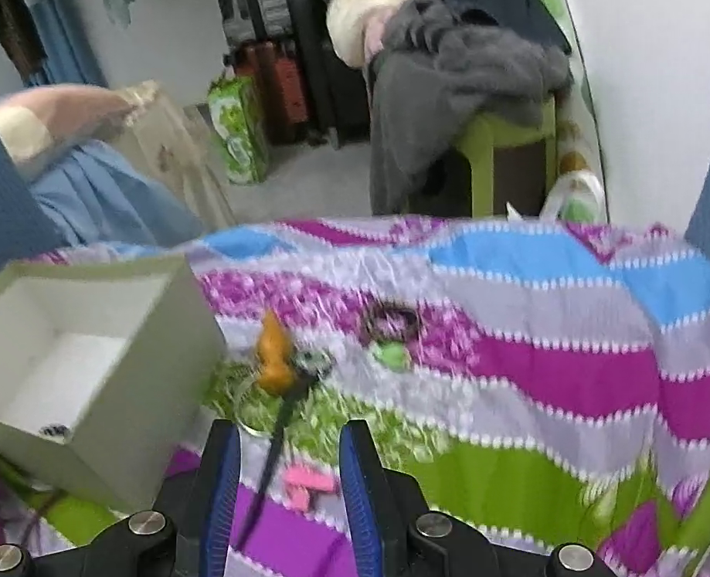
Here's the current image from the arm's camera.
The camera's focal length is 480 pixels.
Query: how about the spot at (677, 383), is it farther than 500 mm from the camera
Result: No
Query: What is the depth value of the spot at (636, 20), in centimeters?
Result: The depth is 54.4 cm.
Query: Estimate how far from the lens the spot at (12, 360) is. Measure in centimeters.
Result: The depth is 41.0 cm.
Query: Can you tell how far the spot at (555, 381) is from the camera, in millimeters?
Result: The depth is 354 mm.
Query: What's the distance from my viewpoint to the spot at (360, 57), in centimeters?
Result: It's about 125.4 cm away.
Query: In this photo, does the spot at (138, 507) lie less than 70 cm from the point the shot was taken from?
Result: Yes
